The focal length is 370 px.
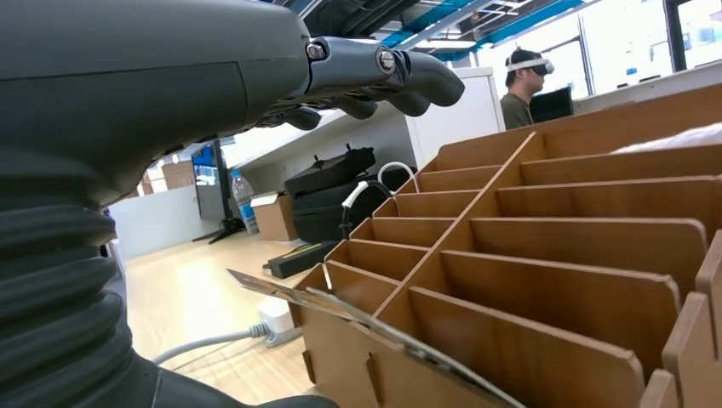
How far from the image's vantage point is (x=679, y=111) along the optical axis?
17.4 centimetres

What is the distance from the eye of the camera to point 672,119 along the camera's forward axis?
0.580 ft

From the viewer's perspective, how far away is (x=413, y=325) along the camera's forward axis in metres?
0.172

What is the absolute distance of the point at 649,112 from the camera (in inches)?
7.25
